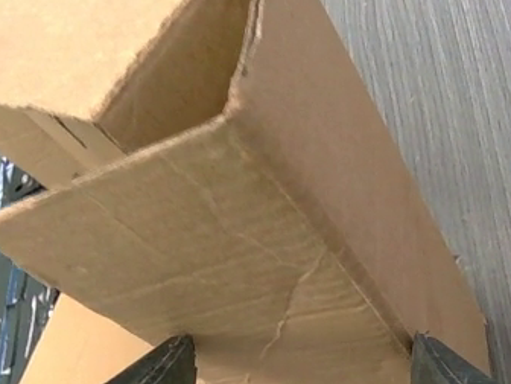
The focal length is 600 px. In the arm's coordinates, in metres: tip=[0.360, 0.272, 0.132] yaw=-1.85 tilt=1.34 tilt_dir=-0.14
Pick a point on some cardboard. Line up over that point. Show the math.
Cardboard: pixel (256, 221)
Going straight down, the gripper lands at: (297, 346)
Offset right in the image ~ 0.020 m (as if seen from straight overhead; perspective puts the point's pixel left of the landing spot)
Offset up in the image ~ 0.008 m
Image right, in the arm's axes = (cos(yaw), sin(yaw)) = (cos(-1.85), sin(-1.85)) = (-0.276, -0.961)
Image up, in the arm's axes = (-sin(yaw), cos(yaw)) = (0.961, -0.276)
Move = offset right * image right + offset up * image up = 0.020 * (-0.276, -0.961) + 0.008 * (0.961, -0.276) = (0.002, -0.021) m
Target = tip + move = (0.360, 0.272) + (0.002, -0.021) = (0.362, 0.251) m
Length of the move = sqrt(0.002**2 + (-0.021)**2) = 0.021 m
Lined up to begin with (within 0.02 m)? 0.021 >= 0.02, so no
